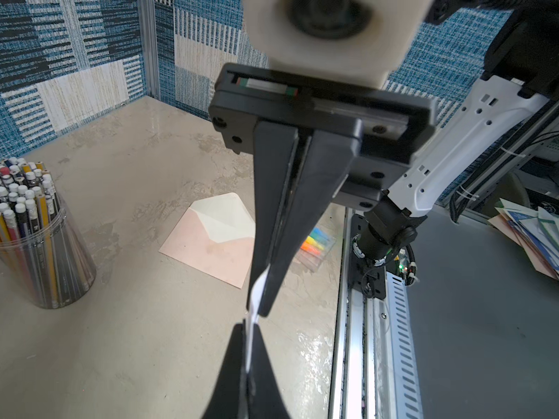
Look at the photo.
does the camera sit more than 4.8 cm from the point at (266, 158) Answer: yes
does the camera sit more than 10 cm from the point at (45, 259) Answer: yes
does the camera sit more than 30 cm from the point at (49, 96) Answer: yes
